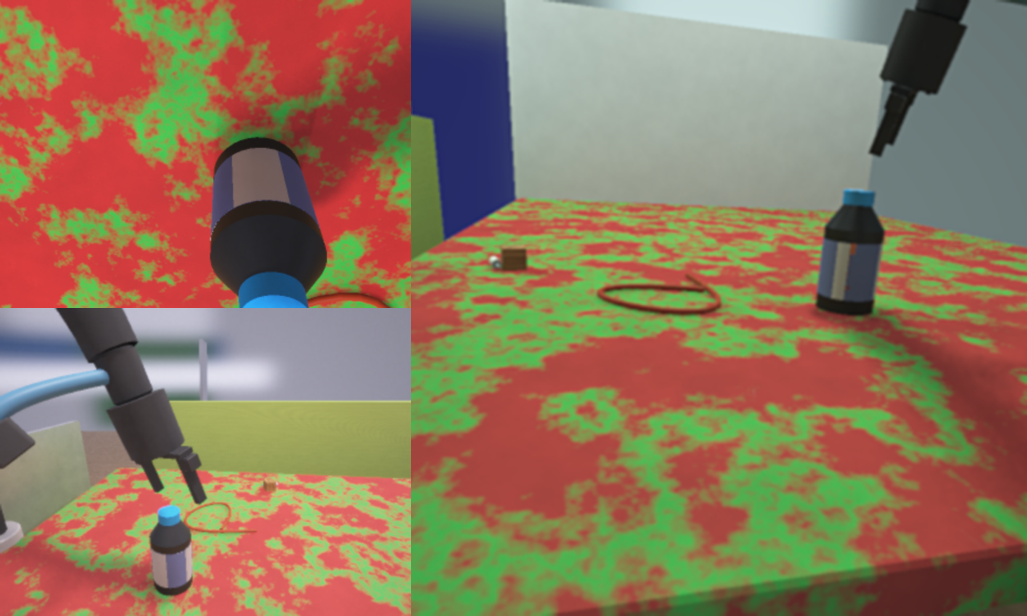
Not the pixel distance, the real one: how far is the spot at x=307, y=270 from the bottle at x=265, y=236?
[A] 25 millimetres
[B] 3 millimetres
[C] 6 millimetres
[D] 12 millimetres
[A]
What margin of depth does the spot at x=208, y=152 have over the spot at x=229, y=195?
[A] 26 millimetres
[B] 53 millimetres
[B]
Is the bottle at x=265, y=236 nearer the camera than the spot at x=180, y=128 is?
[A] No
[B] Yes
[B]
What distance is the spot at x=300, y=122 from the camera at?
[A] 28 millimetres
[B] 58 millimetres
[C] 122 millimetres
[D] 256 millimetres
[D]
